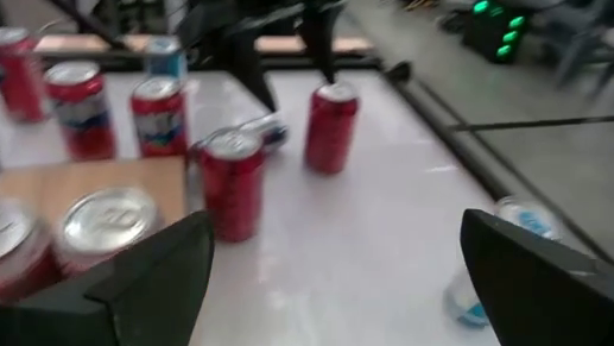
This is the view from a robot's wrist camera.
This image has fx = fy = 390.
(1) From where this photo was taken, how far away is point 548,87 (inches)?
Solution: 130.6 in.
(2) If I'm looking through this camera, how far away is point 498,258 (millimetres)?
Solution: 92 mm.
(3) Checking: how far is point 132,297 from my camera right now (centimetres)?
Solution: 6.3 cm.
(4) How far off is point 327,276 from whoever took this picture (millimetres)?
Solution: 423 mm.
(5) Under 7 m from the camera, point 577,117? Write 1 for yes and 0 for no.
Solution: 1
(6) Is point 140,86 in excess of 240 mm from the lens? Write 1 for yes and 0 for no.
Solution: 1
